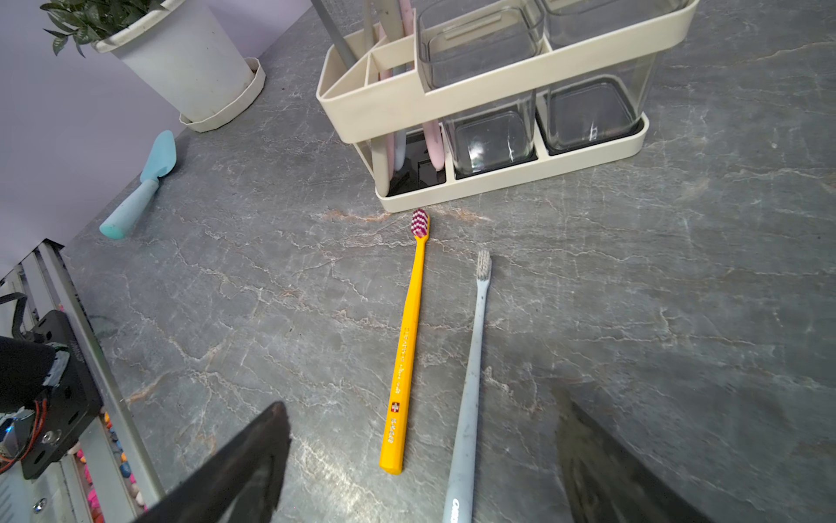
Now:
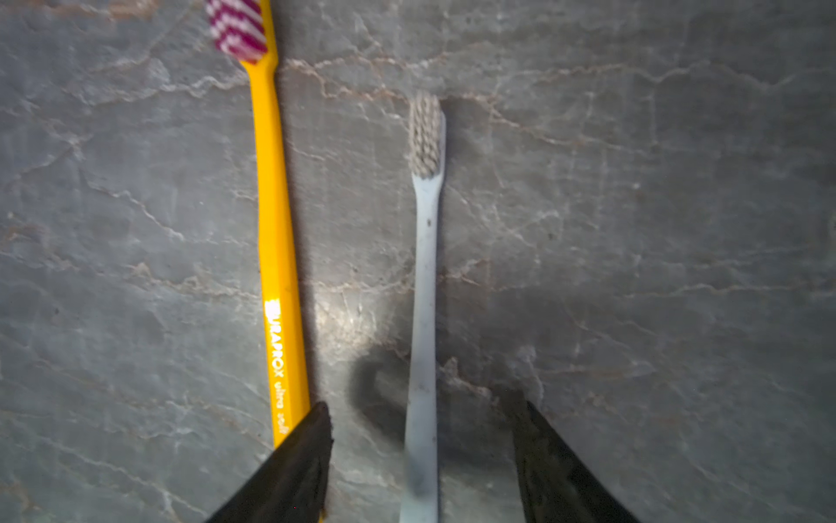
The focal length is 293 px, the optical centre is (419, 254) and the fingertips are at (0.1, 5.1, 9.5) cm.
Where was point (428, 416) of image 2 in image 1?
[474, 391]
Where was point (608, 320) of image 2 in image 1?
[567, 351]
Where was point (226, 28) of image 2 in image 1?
[417, 226]
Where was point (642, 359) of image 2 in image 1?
[586, 373]
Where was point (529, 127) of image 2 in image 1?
[526, 267]
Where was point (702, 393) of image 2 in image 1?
[621, 394]
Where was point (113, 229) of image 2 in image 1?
[336, 294]
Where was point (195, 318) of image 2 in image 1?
[360, 338]
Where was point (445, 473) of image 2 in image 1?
[481, 439]
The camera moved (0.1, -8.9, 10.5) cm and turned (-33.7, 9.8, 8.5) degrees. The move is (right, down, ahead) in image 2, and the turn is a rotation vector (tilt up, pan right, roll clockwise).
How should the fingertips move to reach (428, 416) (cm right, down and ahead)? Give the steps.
In image 1: (474, 391)
Lens distortion: small
Without the rotation = (474, 391) rotated by (33.7, -9.8, -8.5) degrees = (425, 204)
Disparity in y = 204 - 416 = -212 px
Pixels from centre = 204 - 254 = -50 px
Depth = (focal length * move down - pixels from centre * move ahead) / disparity = (293 * (-8.9) - (-50) * 10.5) / (-212) = (-2607.7 - (-525)) / (-212) = -2082.7 / (-212) = 9.8 cm
Right of the camera ≈ 0.3 cm
Down from the camera ≈ 5.1 cm
From the fingertips = (right, down, depth) - fingertips = (0.3, 5.1, 9.8) - (0.1, 5.1, 9.5) = (0.2, 0.0, 0.3) cm
Between the fingers? yes
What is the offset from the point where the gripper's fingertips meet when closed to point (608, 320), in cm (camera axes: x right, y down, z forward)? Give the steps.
In image 1: (567, 351)
Lens distortion: small
Without the rotation = (567, 351) rotated by (33.7, -9.8, -8.5) degrees = (507, 155)
Disparity in y = 155 - 320 = -165 px
Pixels from centre = 155 - 254 = -99 px
Depth = (focal length * move down - pixels from centre * move ahead) / disparity = (293 * (-8.9) - (-99) * 10.5) / (-165) = (-2607.7 - (-1039.5)) / (-165) = -1568.2 / (-165) = 9.5 cm
Right of the camera = (x - centre x) * depth / focal length = (608 - 419) * 9.5 / 293 = 6.1 cm
Down from the camera = (y - centre y) * depth / focal length = (320 - 254) * 9.5 / 293 = 2.1 cm
From the fingertips = (right, down, depth) - fingertips = (6.1, 2.1, 9.5) - (0.1, 5.1, 9.5) = (6.0, -3.0, 0.0) cm
Between the fingers? no
